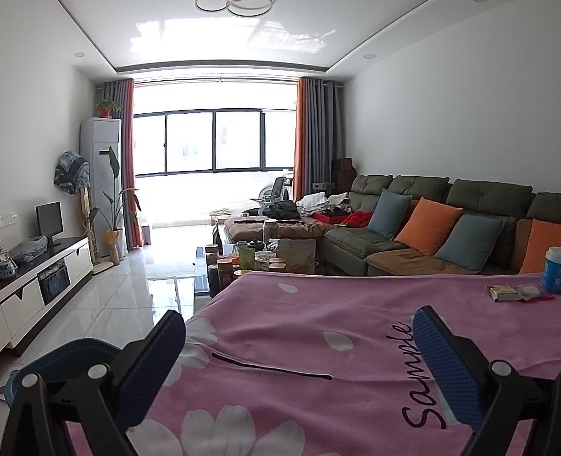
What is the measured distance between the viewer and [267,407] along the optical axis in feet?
0.59

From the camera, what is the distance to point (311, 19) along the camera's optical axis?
1978 mm

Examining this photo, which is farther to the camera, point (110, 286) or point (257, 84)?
point (257, 84)

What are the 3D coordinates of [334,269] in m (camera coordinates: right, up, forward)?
(0.421, -0.328, 2.164)

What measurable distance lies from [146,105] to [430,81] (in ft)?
13.07

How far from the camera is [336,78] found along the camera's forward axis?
3.43 metres

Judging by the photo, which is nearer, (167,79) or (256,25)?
(256,25)

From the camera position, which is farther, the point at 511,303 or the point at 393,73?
the point at 393,73

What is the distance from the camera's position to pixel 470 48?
1.46 metres

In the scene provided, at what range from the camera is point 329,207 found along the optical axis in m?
2.82

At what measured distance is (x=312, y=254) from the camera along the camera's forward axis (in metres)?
1.16

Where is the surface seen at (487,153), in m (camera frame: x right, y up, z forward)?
(1.421, 0.522, 1.518)

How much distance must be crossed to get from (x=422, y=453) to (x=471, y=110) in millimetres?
2230

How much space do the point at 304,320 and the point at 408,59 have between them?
289.2cm

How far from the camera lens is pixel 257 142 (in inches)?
185.93

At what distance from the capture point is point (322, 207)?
2853 mm

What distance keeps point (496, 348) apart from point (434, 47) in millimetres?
2641

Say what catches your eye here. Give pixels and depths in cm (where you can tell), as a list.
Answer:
- cluttered coffee table (259, 255): 120.6 cm
- white TV cabinet (12, 301)
- blue bin (62, 365)
